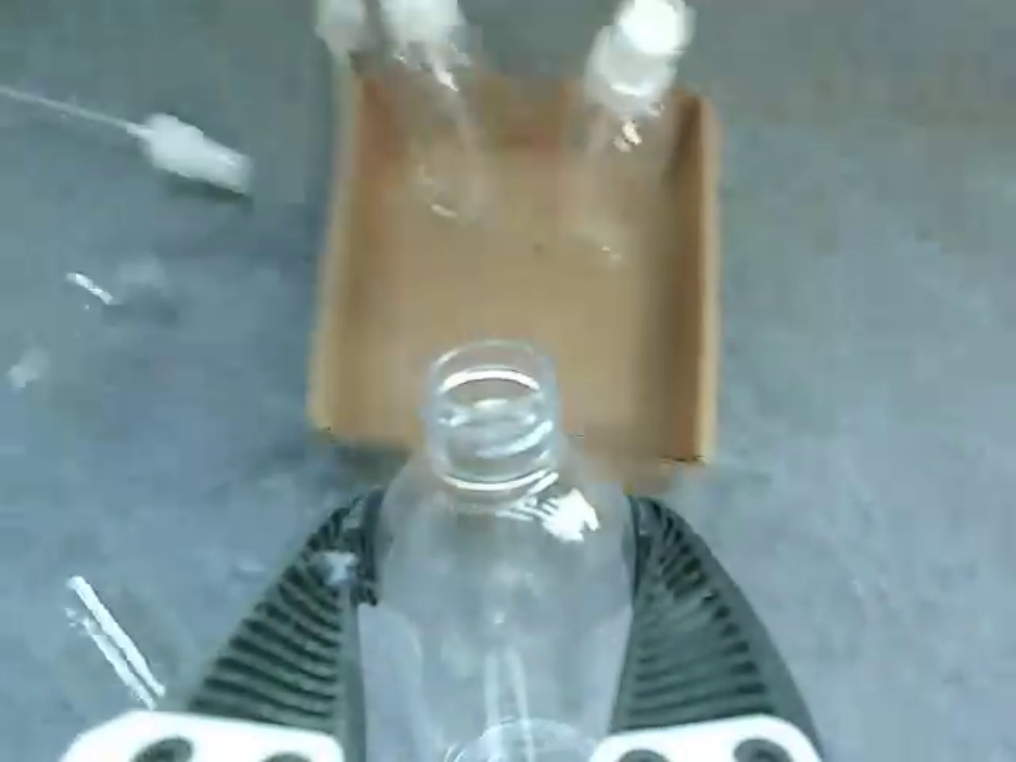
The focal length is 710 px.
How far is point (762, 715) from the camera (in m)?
0.079
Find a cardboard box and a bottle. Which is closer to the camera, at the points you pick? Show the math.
Cardboard box: pixel (418, 284), depth ≈ 32.1 cm
Bottle: pixel (623, 126), depth ≈ 23.2 cm
Compare the depths: 23.2 < 32.1
Closer to the camera: bottle
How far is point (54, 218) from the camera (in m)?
0.330
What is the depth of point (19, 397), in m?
0.312
